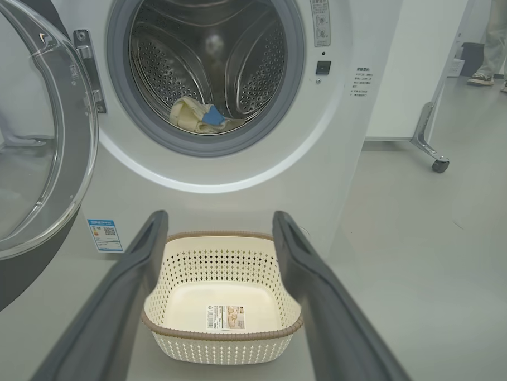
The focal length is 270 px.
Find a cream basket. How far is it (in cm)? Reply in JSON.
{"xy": [218, 267], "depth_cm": 61.9}
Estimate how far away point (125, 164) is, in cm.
54.0
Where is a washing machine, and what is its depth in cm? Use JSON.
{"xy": [23, 92], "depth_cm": 32.1}
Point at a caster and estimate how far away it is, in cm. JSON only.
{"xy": [439, 166], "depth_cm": 105.3}
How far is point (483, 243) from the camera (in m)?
0.733
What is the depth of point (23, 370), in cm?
48.6
